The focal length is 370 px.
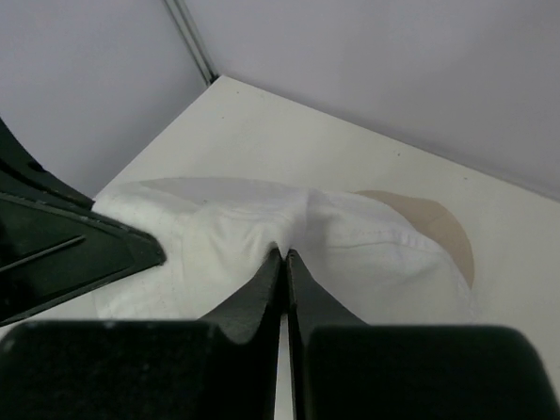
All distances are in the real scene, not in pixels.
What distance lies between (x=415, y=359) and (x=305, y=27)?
2.063ft

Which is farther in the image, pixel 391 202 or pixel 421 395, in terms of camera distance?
pixel 391 202

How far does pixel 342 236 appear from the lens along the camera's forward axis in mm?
180

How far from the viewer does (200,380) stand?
0.105 ft

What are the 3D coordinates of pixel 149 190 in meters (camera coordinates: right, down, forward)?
(-0.063, -0.009, 0.180)

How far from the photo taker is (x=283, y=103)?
74.5cm

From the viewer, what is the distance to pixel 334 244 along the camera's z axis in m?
0.179

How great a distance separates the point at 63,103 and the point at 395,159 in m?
0.603

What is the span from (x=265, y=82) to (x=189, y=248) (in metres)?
0.676

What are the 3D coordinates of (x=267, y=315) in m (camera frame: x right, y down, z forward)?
(-0.003, 0.024, 0.084)

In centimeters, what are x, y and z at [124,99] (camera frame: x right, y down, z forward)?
(-31.9, -22.8, 76.1)

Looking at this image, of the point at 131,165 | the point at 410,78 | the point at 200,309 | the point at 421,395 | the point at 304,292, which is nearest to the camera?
the point at 421,395

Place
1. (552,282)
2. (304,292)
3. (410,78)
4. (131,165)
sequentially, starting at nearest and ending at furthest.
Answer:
(304,292) → (552,282) → (410,78) → (131,165)

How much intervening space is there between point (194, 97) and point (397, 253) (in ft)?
2.636

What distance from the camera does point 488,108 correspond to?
48.4cm

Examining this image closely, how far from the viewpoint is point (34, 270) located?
0.170 metres

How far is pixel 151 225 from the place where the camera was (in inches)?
6.58

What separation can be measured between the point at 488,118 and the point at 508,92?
0.052 m

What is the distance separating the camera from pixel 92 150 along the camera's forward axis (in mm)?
761

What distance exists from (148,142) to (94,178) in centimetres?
14.1

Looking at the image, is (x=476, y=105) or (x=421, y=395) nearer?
(x=421, y=395)

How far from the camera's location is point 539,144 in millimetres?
476

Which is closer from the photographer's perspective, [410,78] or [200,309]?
[200,309]
